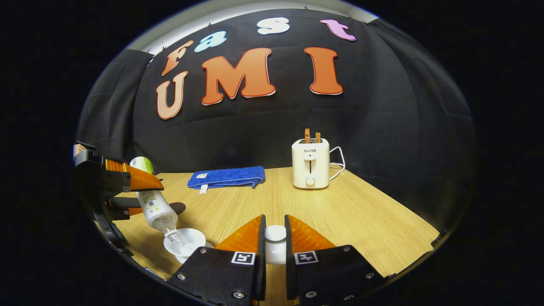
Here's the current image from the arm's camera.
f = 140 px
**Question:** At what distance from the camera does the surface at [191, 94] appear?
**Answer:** Roughly 61.4 cm

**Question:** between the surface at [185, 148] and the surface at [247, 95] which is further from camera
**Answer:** The surface at [185, 148]

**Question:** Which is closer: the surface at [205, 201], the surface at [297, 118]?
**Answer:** The surface at [205, 201]

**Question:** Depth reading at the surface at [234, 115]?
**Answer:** Roughly 64.1 cm

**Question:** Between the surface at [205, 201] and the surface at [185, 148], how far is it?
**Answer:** Roughly 47.7 cm

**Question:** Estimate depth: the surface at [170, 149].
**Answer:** Roughly 72.0 cm

